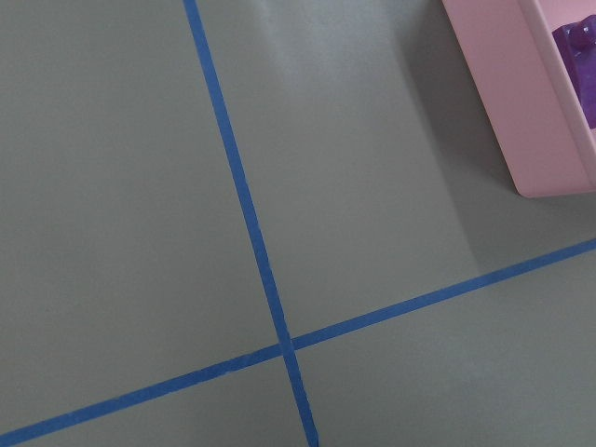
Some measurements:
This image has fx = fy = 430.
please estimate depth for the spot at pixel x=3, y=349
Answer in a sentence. From the lens, the spot at pixel x=3, y=349 is about 12.4 inches away.
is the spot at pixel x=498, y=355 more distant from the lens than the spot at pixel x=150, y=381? yes
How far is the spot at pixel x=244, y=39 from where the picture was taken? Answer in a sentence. Judging by eye, the spot at pixel x=244, y=39 is 14.6 inches from the camera.
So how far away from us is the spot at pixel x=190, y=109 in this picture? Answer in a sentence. Seen from the camera, the spot at pixel x=190, y=109 lies at a depth of 14.0 inches.
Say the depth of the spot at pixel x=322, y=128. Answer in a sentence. The distance from the camera to the spot at pixel x=322, y=128 comes out to 14.8 inches.
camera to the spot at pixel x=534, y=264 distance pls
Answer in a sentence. The range from the camera to the spot at pixel x=534, y=264 is 15.8 inches.
